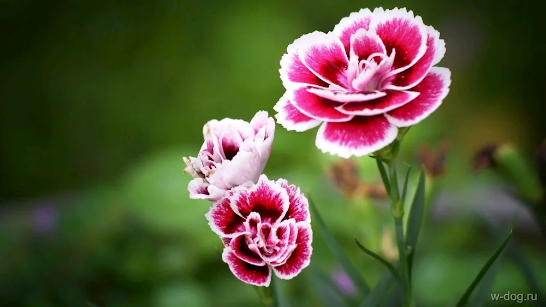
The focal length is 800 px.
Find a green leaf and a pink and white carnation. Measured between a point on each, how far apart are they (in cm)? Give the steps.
Green leaf: pixel (415, 218), depth ≈ 20.4 cm
Pink and white carnation: pixel (363, 80), depth ≈ 18.0 cm
Offset across the image ≈ 3.7 cm
Depth offset = 20.4 − 18.0 = 2.4 cm
Total distance = √(offset across the image² + depth offset²) = √(3.7² + 2.4²) = 4.4 cm
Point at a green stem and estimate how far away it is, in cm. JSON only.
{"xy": [399, 231], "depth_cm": 19.2}
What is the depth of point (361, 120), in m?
0.179
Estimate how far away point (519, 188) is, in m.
0.257
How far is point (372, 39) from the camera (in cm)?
18.7
